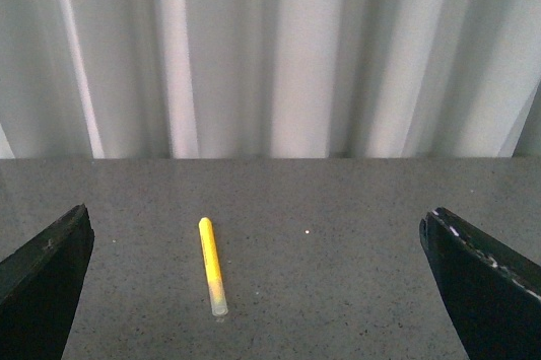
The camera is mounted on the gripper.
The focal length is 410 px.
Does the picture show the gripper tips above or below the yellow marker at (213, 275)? In the picture, the gripper tips are above the yellow marker at (213, 275).
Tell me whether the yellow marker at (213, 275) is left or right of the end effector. In the photo, the yellow marker at (213, 275) is found to the left of the gripper.
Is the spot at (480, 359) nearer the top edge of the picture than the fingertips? No.
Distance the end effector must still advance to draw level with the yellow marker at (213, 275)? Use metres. The approach-axis offset between the TCP and the yellow marker at (213, 275) is 0.221 m.
